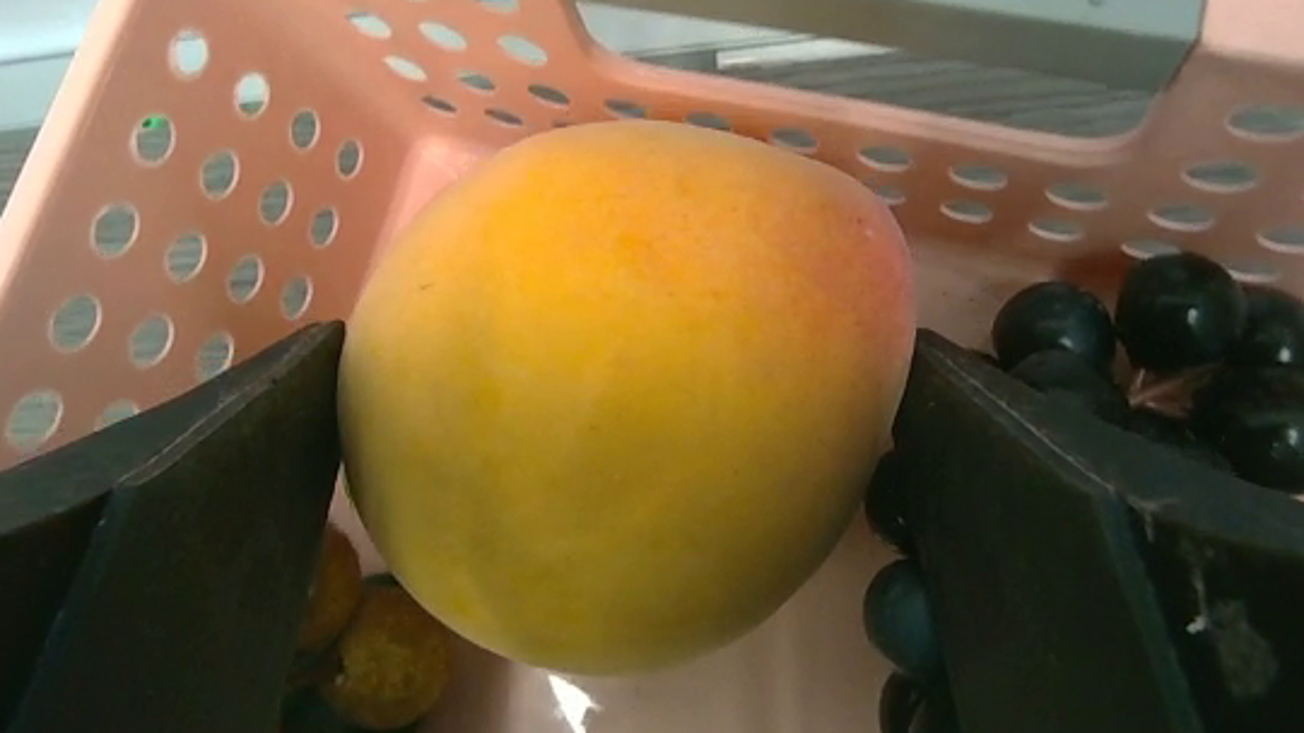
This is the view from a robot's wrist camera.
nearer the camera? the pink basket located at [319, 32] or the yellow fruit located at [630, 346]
Between the yellow fruit located at [630, 346] and the pink basket located at [319, 32], the nearer to the camera turns out to be the yellow fruit.
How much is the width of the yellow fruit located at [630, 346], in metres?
The yellow fruit located at [630, 346] has a width of 0.070 metres.
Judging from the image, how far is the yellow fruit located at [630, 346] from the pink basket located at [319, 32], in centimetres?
The segment joining the yellow fruit located at [630, 346] and the pink basket located at [319, 32] has a length of 9.0 centimetres.
